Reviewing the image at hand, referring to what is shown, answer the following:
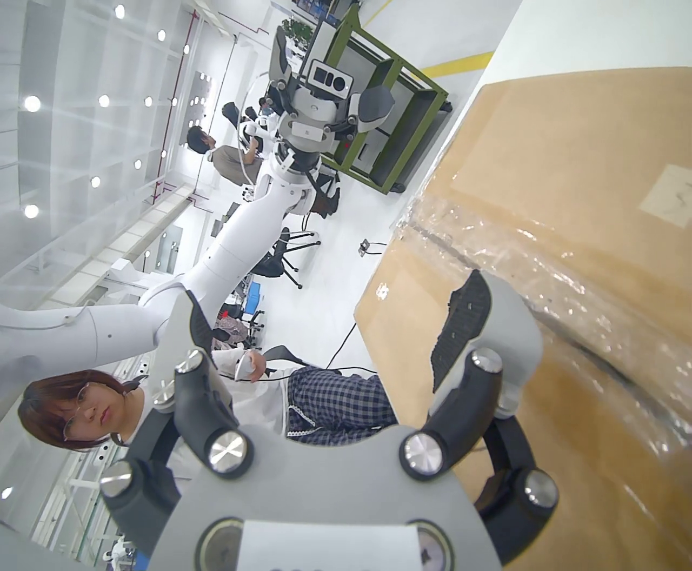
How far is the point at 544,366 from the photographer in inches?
4.38

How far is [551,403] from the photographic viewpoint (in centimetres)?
10.5

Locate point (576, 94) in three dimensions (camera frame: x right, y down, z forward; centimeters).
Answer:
(12.9, -9.6, 12.4)

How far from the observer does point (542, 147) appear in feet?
0.449

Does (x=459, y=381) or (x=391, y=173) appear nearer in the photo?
(x=459, y=381)

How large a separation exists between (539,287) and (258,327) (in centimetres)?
426.3

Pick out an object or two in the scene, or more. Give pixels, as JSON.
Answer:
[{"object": "small pale sticker", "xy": [671, 194]}]

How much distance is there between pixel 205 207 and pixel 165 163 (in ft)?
4.350

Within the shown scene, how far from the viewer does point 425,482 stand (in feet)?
0.173

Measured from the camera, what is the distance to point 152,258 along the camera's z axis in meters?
5.158

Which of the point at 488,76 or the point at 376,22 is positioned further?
the point at 376,22

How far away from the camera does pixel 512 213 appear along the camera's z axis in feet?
0.479

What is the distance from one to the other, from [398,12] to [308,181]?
345.2cm

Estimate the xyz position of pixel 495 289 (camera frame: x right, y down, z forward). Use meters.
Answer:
(0.055, 0.006, 0.087)

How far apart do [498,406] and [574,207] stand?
0.349 feet

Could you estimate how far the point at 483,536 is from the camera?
0.141ft

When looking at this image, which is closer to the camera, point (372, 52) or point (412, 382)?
point (412, 382)

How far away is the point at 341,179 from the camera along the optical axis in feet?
9.187
